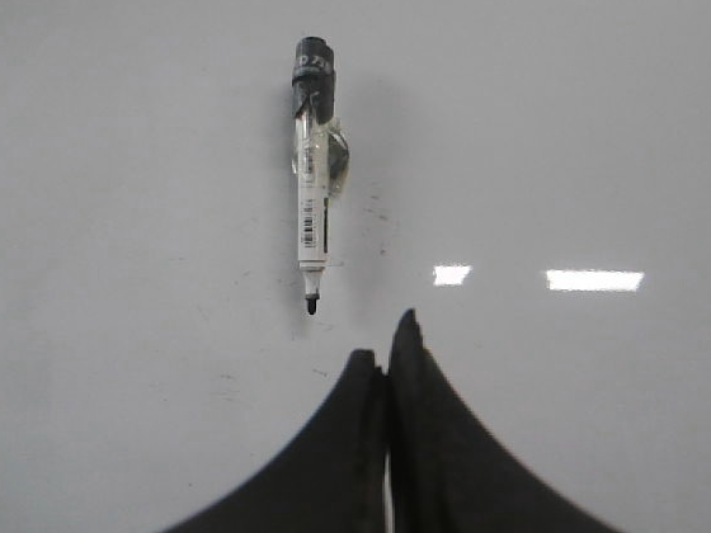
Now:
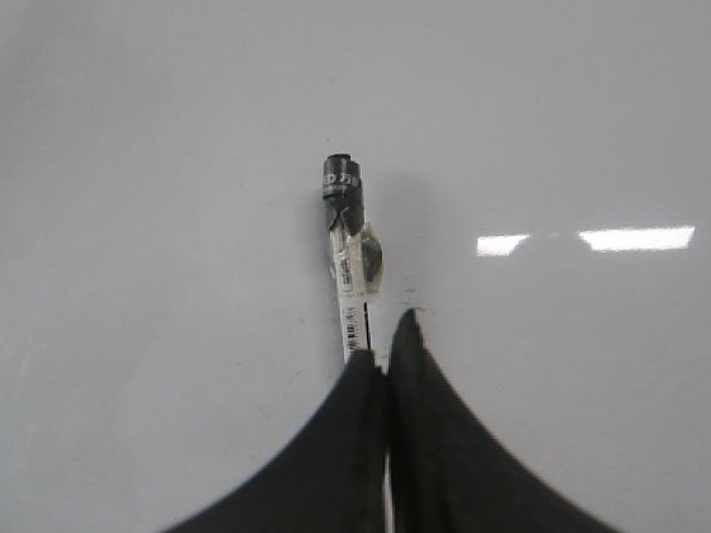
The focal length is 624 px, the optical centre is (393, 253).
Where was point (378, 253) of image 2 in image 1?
[345, 151]
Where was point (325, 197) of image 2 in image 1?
[295, 81]
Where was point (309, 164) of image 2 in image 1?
[277, 57]
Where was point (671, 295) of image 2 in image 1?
[640, 221]
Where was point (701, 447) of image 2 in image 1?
[660, 377]
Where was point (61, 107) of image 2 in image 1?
out of view
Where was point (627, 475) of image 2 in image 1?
[583, 401]
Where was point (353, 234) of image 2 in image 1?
[321, 122]
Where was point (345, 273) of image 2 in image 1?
[308, 162]
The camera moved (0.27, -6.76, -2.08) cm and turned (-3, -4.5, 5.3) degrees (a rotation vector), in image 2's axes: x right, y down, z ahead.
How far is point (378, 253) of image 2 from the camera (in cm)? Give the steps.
In image 1: (345, 151)
Lens distortion: small
With the camera's turn undone = (345, 151) rotated by (3, 4.5, -5.3) degrees = (383, 120)
Shift in y = 120 - 253 = -133 px
Pixels from centre = 120 - 253 = -133 px
Depth = (focal length × move down - pixels from centre × move ahead) / shift = (624 × (-6.76) - (-133) × (-2.08)) / (-133) = (-4218.24 - 276.64) / (-133) = -4494.88 / (-133) = 33.8 cm
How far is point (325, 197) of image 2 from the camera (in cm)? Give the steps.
In image 1: (295, 81)
Lens distortion: small
With the camera's turn undone = (295, 81) rotated by (3, 4.5, -5.3) degrees = (327, 55)
Shift in y = 55 - 197 = -142 px
Pixels from centre = 55 - 253 = -198 px
Depth = (focal length × move down - pixels from centre × move ahead) / shift = (624 × (-6.76) - (-198) × (-2.08)) / (-142) = (-4218.24 - 411.84) / (-142) = -4630.08 / (-142) = 32.6 cm
